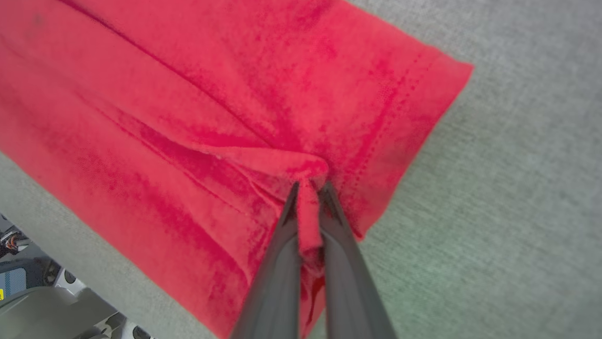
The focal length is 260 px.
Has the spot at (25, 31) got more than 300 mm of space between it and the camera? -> no
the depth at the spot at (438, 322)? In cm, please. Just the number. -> 9.6
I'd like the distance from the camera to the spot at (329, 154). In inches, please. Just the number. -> 3.8
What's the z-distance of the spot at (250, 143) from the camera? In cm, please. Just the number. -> 10.2
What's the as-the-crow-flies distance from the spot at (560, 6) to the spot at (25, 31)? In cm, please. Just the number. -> 23.6
